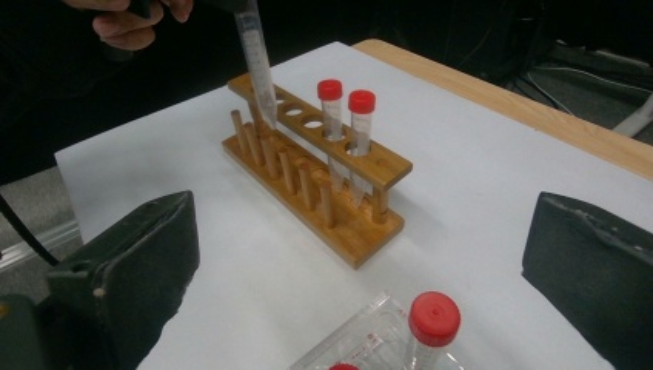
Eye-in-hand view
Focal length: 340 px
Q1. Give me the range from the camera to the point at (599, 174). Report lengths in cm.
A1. 36.2 cm

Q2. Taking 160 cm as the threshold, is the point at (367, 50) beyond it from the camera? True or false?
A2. false

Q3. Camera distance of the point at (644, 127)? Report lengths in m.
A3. 1.334 m

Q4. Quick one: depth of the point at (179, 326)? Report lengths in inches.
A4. 10.7 in

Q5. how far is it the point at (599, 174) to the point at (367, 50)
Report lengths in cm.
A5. 44.9 cm

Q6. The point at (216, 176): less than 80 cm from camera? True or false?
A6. true

